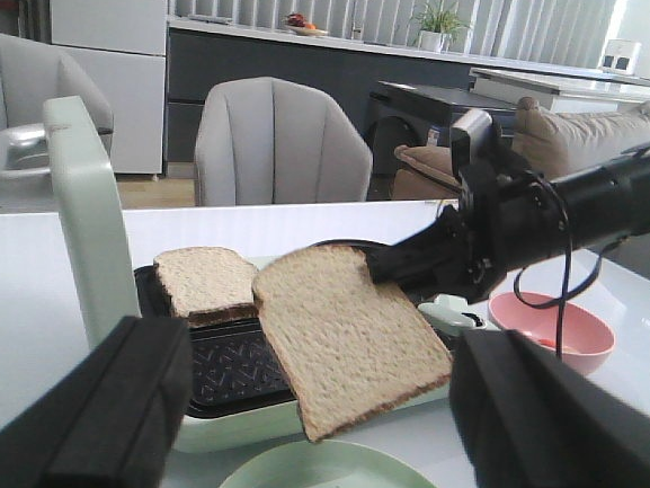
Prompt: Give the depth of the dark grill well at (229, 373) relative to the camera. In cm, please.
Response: 45.7cm.

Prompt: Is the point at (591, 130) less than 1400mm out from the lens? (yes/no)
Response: No.

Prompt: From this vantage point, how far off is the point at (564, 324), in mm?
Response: 662mm.

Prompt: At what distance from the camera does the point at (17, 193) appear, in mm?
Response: 327mm.

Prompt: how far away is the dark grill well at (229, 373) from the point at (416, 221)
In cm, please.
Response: 65.6cm.

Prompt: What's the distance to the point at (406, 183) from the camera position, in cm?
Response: 204.8cm.

